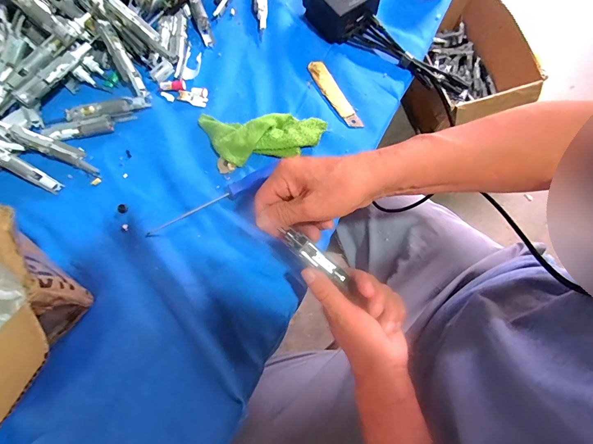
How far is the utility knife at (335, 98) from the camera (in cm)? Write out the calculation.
Edge pixels: (311, 61), (355, 128)
Real size across the view ≈ 10.4 cm
Size in pixels = sqrt((355 - 311)^2 + (128 - 61)^2) = 80 px
Focal length ≈ 320 px
Distance = focal length * real size / size in pixels = 320 * 10.4 / 80 = 41.6 cm
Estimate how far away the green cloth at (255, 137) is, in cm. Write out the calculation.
Edge pixels: (199, 126), (327, 124)
Real size across the view ≈ 15.6 cm
Size in pixels = sqrt((327 - 199)^2 + (126 - 124)^2) = 128 px
Distance = focal length * real size / size in pixels = 320 * 15.6 / 128 = 39.0 cm
